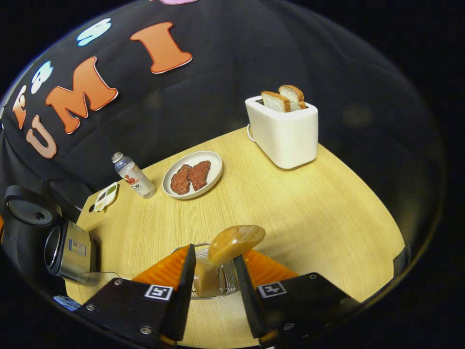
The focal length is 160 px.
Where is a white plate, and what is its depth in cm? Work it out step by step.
Position in the image: (196, 156)
Opposite edges: (164, 191), (221, 159)
Span in the image = √((221 − 164)² + (191 − 159)²) = 65 px
True span ≈ 19.6 cm
Depth = focal length × true span / span in the image = 160 × 19.6 / 65 = 48.2 cm
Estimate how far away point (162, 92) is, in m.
0.46
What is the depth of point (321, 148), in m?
0.34
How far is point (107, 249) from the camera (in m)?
0.36
